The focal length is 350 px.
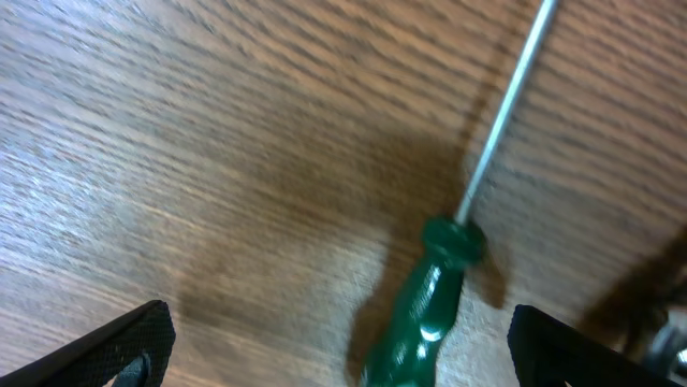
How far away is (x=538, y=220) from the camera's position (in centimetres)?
9.5

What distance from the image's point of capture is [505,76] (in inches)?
3.24

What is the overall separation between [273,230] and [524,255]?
0.071 metres

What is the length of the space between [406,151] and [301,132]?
2.7 cm

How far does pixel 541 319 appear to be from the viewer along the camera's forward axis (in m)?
0.082

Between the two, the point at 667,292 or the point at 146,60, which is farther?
the point at 667,292

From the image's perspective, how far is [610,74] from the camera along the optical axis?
0.272 ft

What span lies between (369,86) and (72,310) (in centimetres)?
10.5

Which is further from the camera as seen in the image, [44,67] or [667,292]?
[667,292]

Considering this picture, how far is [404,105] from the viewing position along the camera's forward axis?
84 mm

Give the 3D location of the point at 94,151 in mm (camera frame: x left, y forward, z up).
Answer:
(61, 86, 10)

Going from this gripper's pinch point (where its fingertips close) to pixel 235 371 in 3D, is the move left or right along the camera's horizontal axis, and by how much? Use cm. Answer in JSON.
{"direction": "left", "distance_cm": 3.3}

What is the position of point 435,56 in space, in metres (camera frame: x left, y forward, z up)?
(-0.022, 0.081, 0.032)

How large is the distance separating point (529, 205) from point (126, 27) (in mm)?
108

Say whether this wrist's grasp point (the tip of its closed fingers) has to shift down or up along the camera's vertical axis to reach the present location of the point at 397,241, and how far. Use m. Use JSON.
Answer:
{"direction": "up", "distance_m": 0.021}

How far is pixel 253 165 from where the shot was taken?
3.46 inches

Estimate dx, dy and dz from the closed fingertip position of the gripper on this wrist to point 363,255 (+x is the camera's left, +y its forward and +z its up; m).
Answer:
(-0.007, 0.002, 0.017)

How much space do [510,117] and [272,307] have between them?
0.083 metres

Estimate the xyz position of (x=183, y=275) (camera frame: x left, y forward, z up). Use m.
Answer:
(0.044, 0.098, -0.023)

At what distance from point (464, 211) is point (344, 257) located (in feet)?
0.114

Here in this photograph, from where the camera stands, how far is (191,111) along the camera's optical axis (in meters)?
0.083

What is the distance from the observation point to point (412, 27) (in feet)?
0.258

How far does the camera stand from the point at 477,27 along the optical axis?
0.079 metres

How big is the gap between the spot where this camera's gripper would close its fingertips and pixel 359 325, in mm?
12
